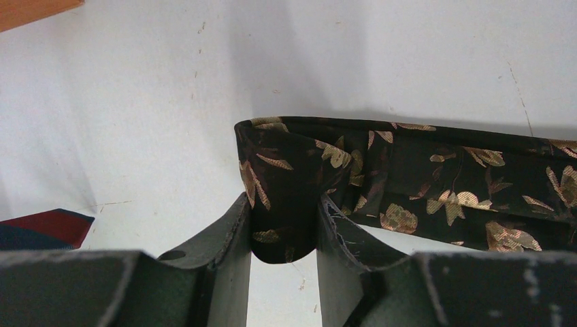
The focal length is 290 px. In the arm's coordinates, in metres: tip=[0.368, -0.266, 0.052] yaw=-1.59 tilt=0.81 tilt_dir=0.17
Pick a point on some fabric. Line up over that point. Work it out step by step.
Fabric: at (471, 189)
Going straight down, the gripper lands at: (285, 198)
Error right in the image: about 0.098 m
Error up in the image: about 0.002 m
Image right, in the arm's axes = (cos(yaw), sin(yaw)) = (cos(-1.59), sin(-1.59)) = (-0.019, -1.000)
Image up, in the arm's axes = (-sin(yaw), cos(yaw)) = (1.000, -0.019)
Move = error right * image right + error up * image up = 0.098 * (-0.019, -1.000) + 0.002 * (1.000, -0.019) = (0.000, -0.098) m
New position = tip + move = (0.368, -0.266) + (0.000, -0.098) = (0.368, -0.364) m
Length of the move = sqrt(0.000^2 + (-0.098)^2) = 0.098 m
Lined up before moving (within 0.02 m)? 0.098 >= 0.02, so no
